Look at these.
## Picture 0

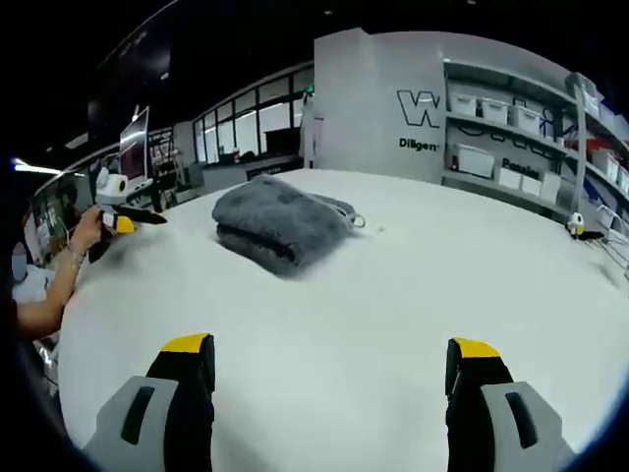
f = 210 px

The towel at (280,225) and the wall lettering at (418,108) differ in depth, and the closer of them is the towel.
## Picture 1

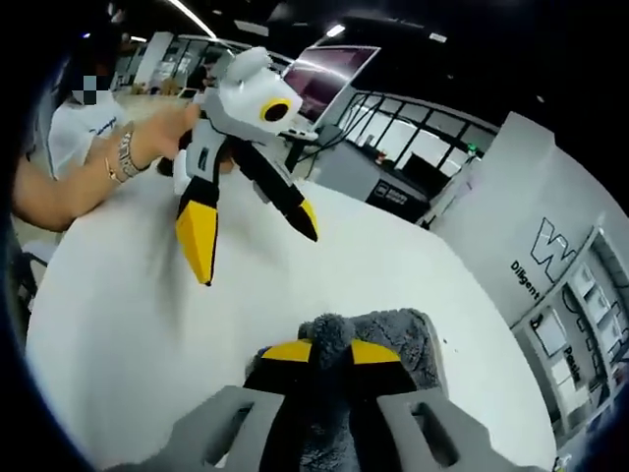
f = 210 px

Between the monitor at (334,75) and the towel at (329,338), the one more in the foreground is the towel.
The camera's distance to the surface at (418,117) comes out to 355.4 cm.
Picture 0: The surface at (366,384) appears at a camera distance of 13.1 cm.
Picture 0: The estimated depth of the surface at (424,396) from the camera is 11.4 cm.
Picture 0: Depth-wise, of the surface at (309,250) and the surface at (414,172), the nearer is the surface at (309,250).
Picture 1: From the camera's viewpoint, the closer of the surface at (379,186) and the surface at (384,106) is the surface at (379,186).
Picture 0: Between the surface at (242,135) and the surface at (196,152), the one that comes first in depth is the surface at (242,135).
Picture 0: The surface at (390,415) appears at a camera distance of 10.5 cm.
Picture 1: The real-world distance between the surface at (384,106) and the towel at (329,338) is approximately 588.6 cm.
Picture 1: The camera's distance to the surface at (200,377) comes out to 11.7 cm.
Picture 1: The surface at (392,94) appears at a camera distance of 407.3 cm.
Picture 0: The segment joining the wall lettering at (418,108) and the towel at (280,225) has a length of 254.3 cm.
